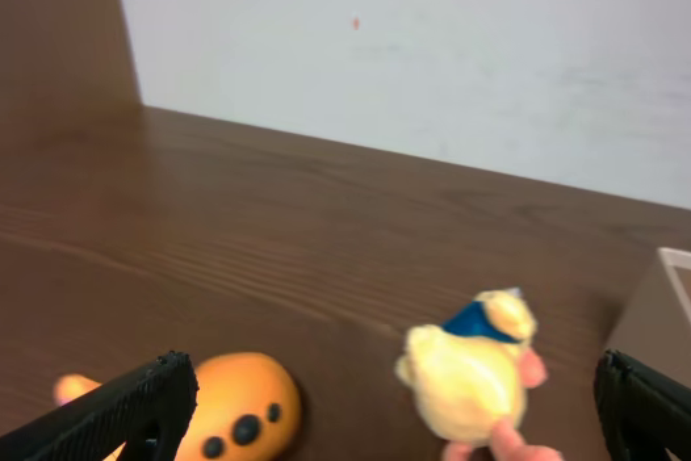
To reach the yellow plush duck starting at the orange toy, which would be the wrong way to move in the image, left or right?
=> left
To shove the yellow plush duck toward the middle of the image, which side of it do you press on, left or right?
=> right
